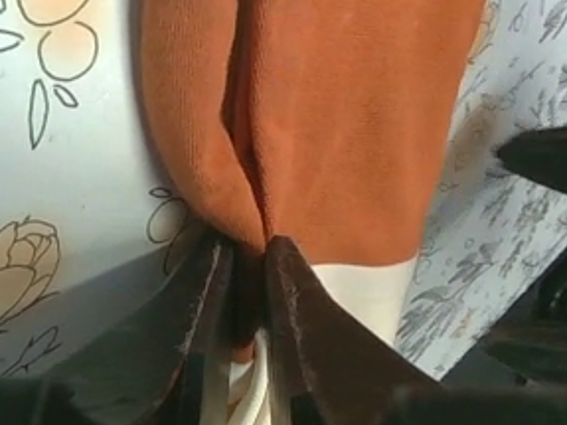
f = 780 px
Q: Is it the spot at pixel column 548, row 155 or the spot at pixel column 40, row 163 that's closer to the camera?
A: spot at pixel column 40, row 163
Q: How far into the scene is the spot at pixel column 483, row 370, counting from the camera (m)? Round it. Digits only.
A: 0.36
Q: How far away does the spot at pixel column 346, row 28 sit from the point where this was shot (m)? Round it. Digits only.
A: 0.14
Q: Please report the distance between the lens and the spot at pixel column 70, row 129. Answer in m. Round it. Digits only.
A: 0.11
Q: Of the spot at pixel column 522, row 277 and the spot at pixel column 475, row 226, which sits deeper in the scene?
A: spot at pixel column 522, row 277
Q: Straight-line distance, the spot at pixel column 483, row 370 to the spot at pixel column 346, row 28 (m)? Round it. Digits only.
A: 0.25
Q: What distance is there between the spot at pixel column 40, row 163 and the spot at pixel column 522, row 277 (m)? Round it. Digits only.
A: 0.27
